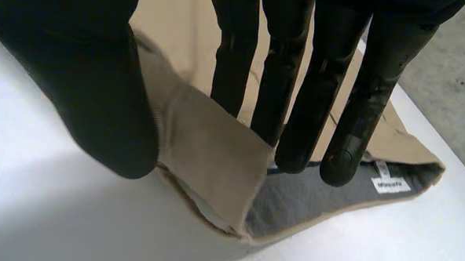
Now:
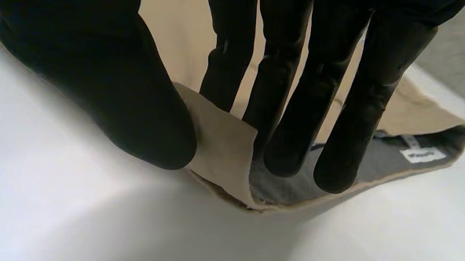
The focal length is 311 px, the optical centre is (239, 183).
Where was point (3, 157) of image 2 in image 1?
out of view
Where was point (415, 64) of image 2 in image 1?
[398, 83]
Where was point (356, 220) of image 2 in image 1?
[311, 254]
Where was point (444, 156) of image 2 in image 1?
[409, 188]
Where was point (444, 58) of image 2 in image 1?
[427, 83]
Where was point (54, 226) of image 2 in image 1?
out of view
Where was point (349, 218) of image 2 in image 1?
[304, 251]
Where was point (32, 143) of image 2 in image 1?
out of view
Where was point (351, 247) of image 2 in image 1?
out of view
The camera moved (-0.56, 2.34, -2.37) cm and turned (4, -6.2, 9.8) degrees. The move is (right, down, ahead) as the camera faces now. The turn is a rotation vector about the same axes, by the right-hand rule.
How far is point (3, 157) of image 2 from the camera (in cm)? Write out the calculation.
In image 1: out of view, so can't triangulate
Depth by eye ≈ 14.9 cm
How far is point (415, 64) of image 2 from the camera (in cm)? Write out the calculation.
In image 1: (398, 83)
Lens distortion: small
With the camera's turn undone = (398, 83) rotated by (-4, 6.2, -9.8) degrees = (420, 72)
Parallax in y = 72 - 64 = 8 px, too small to triangulate
Depth by eye ≈ 61.0 cm
